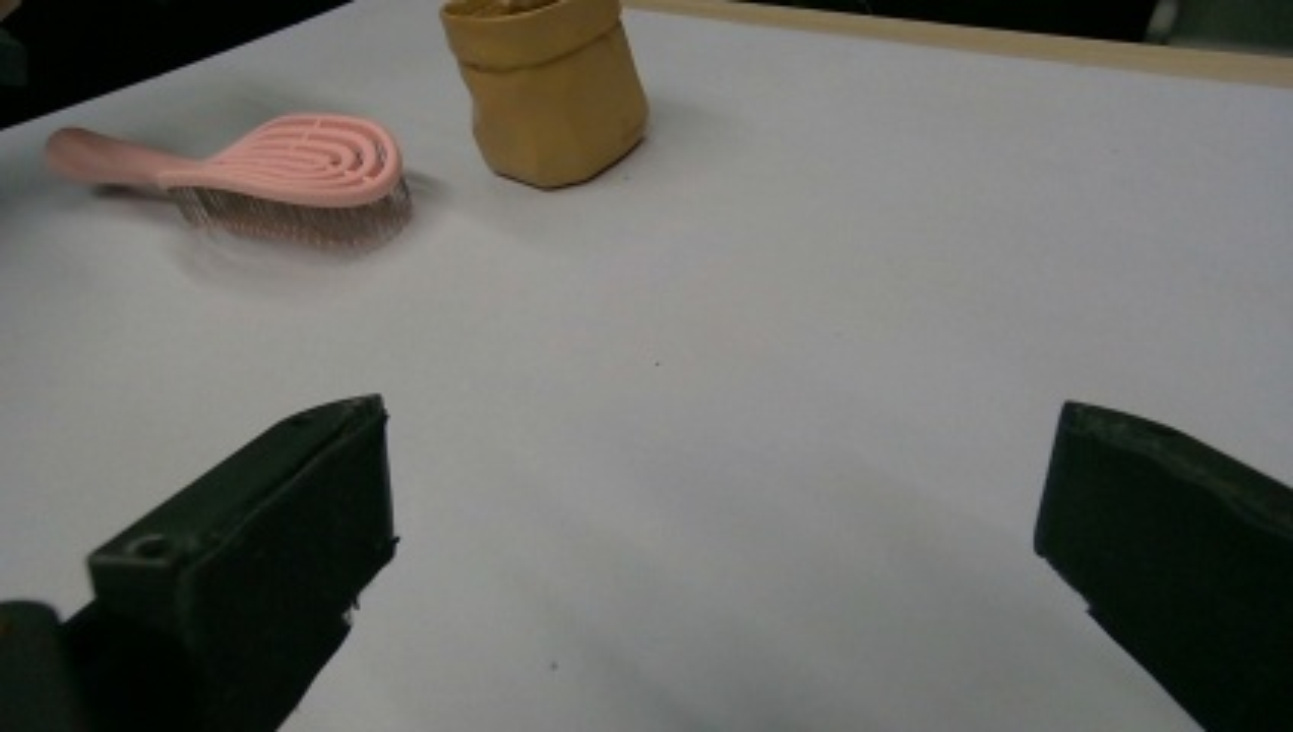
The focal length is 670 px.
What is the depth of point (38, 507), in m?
0.21
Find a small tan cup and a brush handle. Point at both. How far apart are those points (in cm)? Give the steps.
Small tan cup: at (544, 56), depth ≈ 27.0 cm
Brush handle: at (86, 157), depth ≈ 34.2 cm
Offset in the image plane ≈ 25.0 cm
Depth offset = 34.2 − 27.0 = 7.2 cm
Straight-line distance = √(offset in the image plane² + depth offset²) = √(25.0² + 7.2²) = 26.0 cm
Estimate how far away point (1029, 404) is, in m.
0.19
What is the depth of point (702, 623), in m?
0.16
